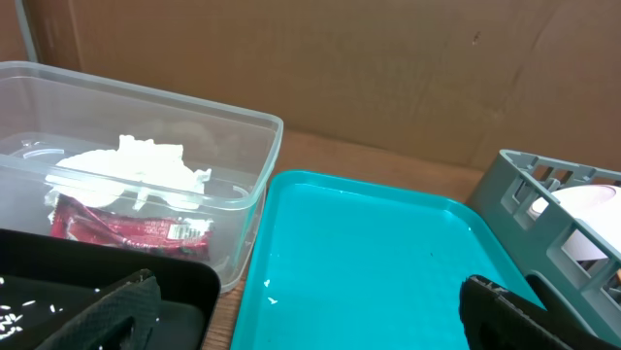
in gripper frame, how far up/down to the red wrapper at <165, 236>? Down 7.7 cm.
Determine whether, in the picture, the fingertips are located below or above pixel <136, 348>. Above.
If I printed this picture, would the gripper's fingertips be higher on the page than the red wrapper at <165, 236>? No.
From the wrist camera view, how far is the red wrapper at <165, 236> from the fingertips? 18.7 cm.
